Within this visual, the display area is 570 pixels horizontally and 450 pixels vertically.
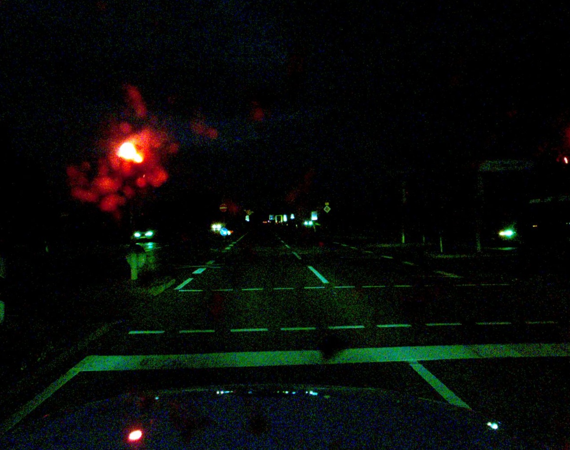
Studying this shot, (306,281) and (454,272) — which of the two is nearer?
(306,281)

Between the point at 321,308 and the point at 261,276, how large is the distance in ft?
15.1

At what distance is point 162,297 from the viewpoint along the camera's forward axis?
877 cm

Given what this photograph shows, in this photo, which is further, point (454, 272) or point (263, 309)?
point (454, 272)

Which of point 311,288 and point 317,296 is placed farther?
point 311,288

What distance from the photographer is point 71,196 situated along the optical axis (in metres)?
34.3

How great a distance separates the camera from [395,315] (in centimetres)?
702

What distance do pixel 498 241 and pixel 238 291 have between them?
18872mm

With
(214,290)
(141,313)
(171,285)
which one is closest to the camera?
(141,313)

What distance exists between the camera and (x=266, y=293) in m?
9.37

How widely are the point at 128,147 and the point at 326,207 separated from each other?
36918 millimetres

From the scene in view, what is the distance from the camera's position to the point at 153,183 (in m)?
10.7

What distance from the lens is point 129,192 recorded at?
414 inches

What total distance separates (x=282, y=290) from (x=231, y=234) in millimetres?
29684

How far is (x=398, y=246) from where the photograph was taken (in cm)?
2534

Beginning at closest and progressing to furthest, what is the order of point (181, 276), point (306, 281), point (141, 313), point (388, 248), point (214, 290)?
point (141, 313), point (214, 290), point (306, 281), point (181, 276), point (388, 248)

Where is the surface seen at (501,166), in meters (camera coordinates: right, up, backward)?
(8.73, 2.32, -18.30)

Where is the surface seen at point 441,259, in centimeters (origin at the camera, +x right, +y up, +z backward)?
(581, -128, -1683)

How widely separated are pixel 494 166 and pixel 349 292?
476 inches

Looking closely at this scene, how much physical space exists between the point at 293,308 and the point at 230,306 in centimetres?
114

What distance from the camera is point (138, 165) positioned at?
1083 cm

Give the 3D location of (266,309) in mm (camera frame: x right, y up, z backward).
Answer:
(-328, -1430, -7499)

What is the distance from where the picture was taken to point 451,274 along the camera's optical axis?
1245 centimetres
